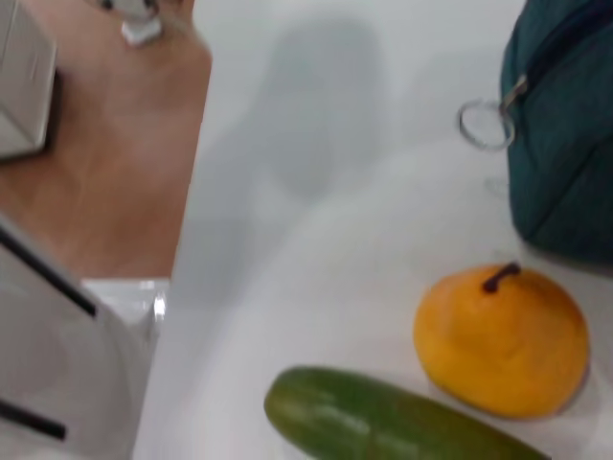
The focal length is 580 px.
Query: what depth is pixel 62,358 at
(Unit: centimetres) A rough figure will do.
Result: Roughly 79 cm.
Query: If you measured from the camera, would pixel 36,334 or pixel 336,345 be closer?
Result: Closer: pixel 336,345
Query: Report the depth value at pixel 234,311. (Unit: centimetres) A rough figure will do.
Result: Estimated at 34 cm.
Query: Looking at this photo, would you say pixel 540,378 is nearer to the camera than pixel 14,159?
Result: Yes.
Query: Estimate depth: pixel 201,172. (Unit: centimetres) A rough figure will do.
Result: I'd estimate 38 cm.
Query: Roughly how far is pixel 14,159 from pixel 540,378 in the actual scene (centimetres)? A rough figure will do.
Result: Roughly 145 cm.
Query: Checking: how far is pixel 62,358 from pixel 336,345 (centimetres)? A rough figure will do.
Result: Around 60 cm.
